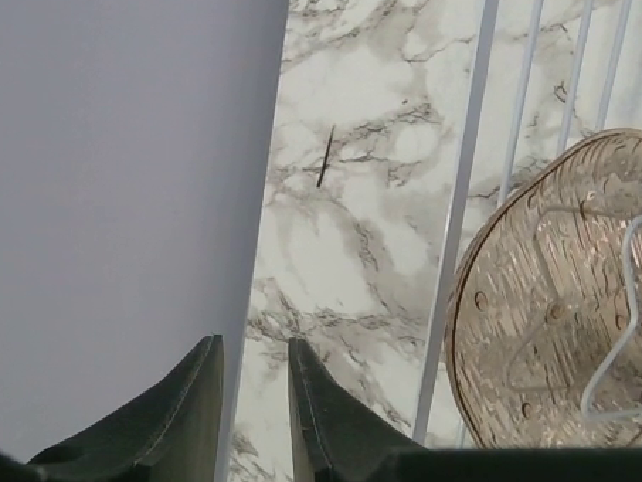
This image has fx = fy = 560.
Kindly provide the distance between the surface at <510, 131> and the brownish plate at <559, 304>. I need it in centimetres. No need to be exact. 15
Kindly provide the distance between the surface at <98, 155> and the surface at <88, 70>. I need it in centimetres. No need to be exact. 6
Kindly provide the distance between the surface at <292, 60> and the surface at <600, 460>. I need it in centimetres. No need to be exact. 48
